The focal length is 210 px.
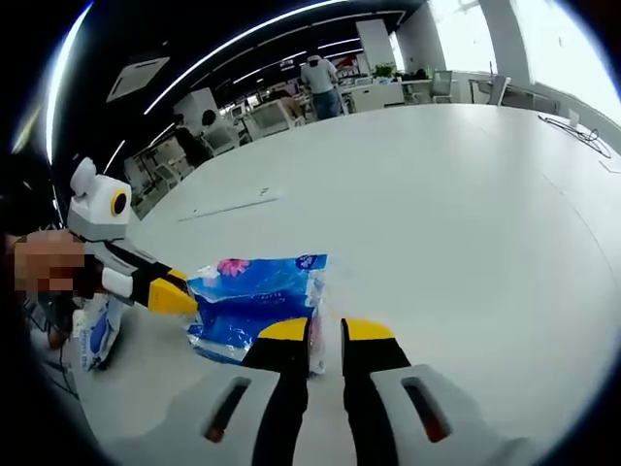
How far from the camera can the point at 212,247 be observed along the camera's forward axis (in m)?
0.271

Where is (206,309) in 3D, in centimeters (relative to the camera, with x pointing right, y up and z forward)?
(-10.5, -7.7, 15.6)

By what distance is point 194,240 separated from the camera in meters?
0.307

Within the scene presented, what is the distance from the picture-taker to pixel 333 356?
0.394 feet

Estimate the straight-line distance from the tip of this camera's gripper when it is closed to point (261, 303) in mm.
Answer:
55

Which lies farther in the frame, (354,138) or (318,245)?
(354,138)

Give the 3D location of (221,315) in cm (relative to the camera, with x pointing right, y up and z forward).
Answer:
(-8.7, -7.8, 15.3)

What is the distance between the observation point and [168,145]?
158.96 inches

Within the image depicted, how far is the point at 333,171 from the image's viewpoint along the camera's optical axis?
1.113ft

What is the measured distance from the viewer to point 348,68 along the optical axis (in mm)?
4292

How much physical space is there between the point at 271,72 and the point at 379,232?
3427mm

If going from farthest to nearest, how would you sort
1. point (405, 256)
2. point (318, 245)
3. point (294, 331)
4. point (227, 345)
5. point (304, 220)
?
point (304, 220)
point (318, 245)
point (405, 256)
point (227, 345)
point (294, 331)

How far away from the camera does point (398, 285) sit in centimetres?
14.9

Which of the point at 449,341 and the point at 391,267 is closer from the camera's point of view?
the point at 449,341

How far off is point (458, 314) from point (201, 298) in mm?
212

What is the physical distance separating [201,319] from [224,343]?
0.119 ft

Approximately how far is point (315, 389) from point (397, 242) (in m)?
0.143

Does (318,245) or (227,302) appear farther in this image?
(318,245)

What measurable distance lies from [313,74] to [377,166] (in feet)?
7.944

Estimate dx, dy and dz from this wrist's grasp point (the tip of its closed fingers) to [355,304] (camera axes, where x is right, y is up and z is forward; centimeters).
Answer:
(1.5, -0.5, 2.0)

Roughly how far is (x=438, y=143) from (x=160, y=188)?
5.709 metres

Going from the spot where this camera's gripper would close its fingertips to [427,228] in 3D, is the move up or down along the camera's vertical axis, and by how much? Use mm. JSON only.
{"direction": "up", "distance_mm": 53}

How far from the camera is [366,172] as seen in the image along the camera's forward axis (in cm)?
30.5

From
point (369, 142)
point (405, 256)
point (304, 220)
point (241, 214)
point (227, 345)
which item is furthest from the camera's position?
point (369, 142)

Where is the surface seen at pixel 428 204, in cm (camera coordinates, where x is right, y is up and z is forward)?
(12.1, 2.4, 20.9)

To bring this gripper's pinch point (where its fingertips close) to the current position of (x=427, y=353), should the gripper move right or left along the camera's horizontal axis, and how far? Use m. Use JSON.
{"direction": "right", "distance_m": 0.057}

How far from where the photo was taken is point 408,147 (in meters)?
0.340
